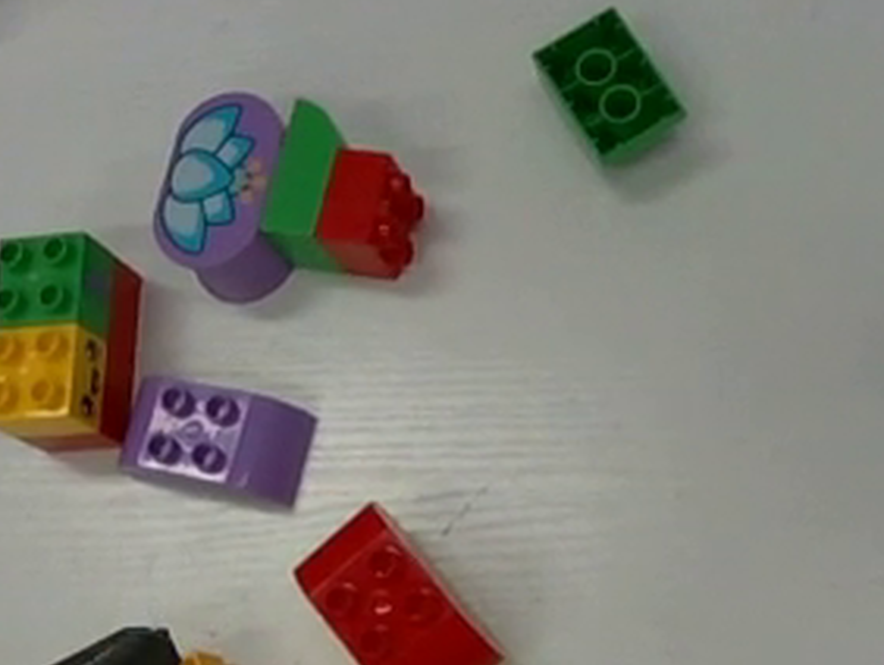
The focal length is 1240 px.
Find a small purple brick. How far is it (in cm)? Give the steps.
Location: (195, 434)
Endpoints: (132, 423), (305, 456)
Apparent span = √((305 - 132)² + (456 - 423)²) = 176 px
True span ≈ 5.7 cm
Depth = focal length × true span / apparent span = 1240 × 5.7 / 176 = 40.2 cm
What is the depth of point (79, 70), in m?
0.459
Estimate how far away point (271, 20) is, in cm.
44.9
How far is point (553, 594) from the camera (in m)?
0.380
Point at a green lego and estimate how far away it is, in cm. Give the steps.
Location: (615, 95)
Endpoints: (571, 114), (650, 62)
Apparent span = √((650 - 571)² + (114 - 62)²) = 95 px
True span ≈ 3.0 cm
Depth = focal length × true span / apparent span = 1240 × 3.0 / 95 = 39.2 cm
